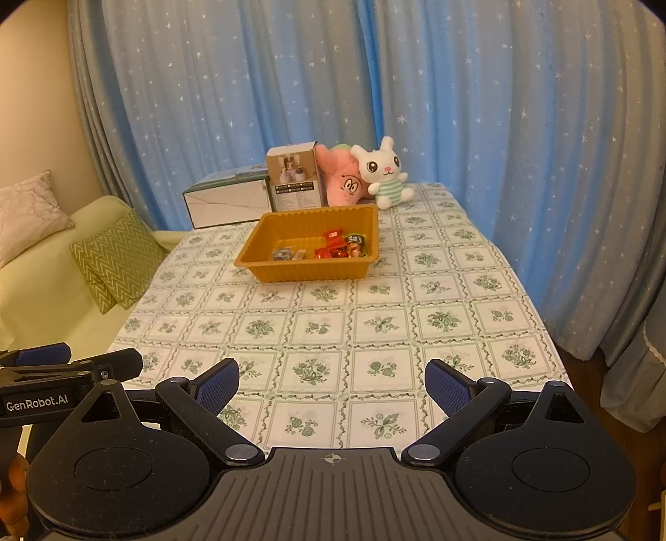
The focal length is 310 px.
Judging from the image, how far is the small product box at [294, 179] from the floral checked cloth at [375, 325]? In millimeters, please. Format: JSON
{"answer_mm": 518}

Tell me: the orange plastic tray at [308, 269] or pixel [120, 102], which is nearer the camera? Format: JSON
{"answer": "orange plastic tray at [308, 269]"}

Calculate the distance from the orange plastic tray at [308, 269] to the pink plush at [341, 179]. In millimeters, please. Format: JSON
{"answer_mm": 366}

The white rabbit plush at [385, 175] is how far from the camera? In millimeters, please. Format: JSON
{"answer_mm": 774}

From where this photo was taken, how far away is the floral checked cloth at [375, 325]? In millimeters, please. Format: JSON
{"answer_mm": 491}

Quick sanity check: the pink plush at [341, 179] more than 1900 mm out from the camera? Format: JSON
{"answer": false}

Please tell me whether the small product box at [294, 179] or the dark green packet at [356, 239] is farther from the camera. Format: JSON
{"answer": "small product box"}

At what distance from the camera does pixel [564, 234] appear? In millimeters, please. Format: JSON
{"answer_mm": 955}

